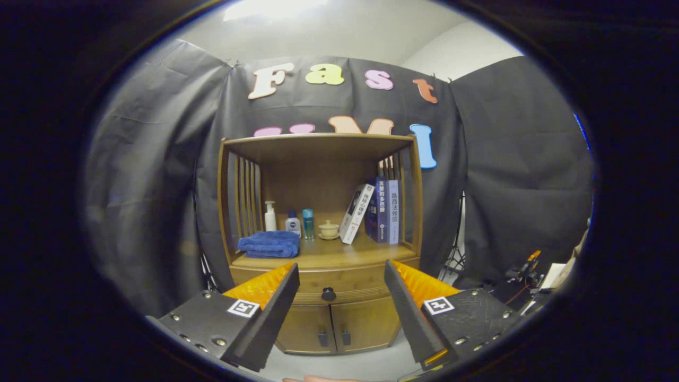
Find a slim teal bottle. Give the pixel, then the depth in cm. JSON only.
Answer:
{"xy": [308, 224], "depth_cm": 67.4}

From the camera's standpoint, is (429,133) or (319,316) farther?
(429,133)

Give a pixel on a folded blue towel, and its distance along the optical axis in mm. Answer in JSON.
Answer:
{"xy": [269, 244], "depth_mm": 460}

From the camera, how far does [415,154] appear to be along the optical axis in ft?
1.51

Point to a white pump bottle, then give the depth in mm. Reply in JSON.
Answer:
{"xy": [270, 216], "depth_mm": 661}

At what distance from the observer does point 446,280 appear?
1.09m

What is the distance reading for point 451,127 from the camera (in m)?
0.92

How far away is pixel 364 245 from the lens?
0.60 m

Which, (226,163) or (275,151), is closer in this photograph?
(226,163)

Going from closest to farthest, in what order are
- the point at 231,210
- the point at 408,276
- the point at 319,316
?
the point at 408,276 < the point at 319,316 < the point at 231,210

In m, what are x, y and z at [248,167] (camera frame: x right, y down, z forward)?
(-0.361, -0.136, 0.586)

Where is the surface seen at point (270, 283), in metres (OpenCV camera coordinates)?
(-0.050, 0.067, 0.098)

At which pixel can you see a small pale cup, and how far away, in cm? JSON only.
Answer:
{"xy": [329, 229], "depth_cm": 65.9}

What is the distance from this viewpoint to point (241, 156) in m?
0.52

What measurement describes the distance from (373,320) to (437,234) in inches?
29.26

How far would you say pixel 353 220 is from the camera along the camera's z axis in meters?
0.61

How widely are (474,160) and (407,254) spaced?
97.0 cm

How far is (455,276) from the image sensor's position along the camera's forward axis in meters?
1.05

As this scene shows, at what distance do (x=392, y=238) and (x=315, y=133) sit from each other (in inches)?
18.17

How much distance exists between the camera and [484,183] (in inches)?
33.53

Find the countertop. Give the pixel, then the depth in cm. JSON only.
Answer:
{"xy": [339, 253], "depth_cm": 52.0}

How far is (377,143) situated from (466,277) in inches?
52.14

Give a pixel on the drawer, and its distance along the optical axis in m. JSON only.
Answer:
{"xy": [323, 284], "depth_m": 0.410}
